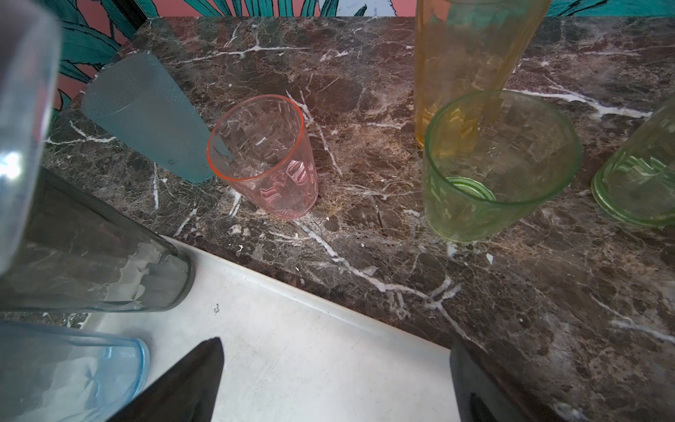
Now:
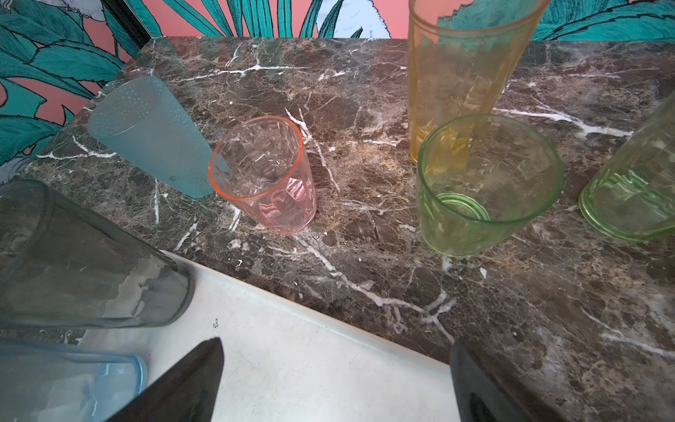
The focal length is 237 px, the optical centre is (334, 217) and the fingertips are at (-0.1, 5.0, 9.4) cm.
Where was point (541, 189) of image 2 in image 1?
[553, 172]
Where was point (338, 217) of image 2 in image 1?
[341, 202]
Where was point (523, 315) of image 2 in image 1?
[530, 301]
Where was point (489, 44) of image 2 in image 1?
[500, 19]
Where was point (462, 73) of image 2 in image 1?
[472, 51]
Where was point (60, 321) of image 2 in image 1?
[62, 304]
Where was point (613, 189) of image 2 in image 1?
[629, 172]
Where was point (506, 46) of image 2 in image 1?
[519, 20]
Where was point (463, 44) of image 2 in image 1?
[473, 20]
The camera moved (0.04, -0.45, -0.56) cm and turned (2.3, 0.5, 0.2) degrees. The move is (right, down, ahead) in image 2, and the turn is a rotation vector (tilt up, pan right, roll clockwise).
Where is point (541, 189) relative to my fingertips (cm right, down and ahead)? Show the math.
Match in image 1: (553, 172)
Lens distortion: small, but non-square pixels can throw off triangulation
Estimated depth ≈ 15.1 cm
Right of the camera = (x − centre x) × depth / focal length = (541 − 334) × 15.1 / 237 = 13.2 cm
Down from the camera = (y − centre y) × depth / focal length = (189 − 217) × 15.1 / 237 = -1.8 cm
From the fingertips = (right, down, depth) − fingertips = (13.2, -1.8, 15.1) − (-0.1, 5.0, 9.4) = (13.3, -6.8, 5.7) cm
Between the fingers? no
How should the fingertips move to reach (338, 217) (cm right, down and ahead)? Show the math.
Match in image 1: (341, 202)
Lens distortion: small
Corrected for the turn = (341, 202) rotated by (-2.3, -0.5, -0.2) degrees = (339, 212)
Parallax in y = 212 − 217 = -5 px, too small to triangulate
Estimated depth ≈ 26.1 cm
Right of the camera = (x − centre x) × depth / focal length = (338 − 334) × 26.1 / 237 = 0.4 cm
Down from the camera = (y − centre y) × depth / focal length = (217 − 217) × 26.1 / 237 = 0.0 cm
From the fingertips = (right, down, depth) − fingertips = (0.4, 0.0, 26.1) − (-0.1, 5.0, 9.4) = (0.5, -5.0, 16.7) cm
Between the fingers? no
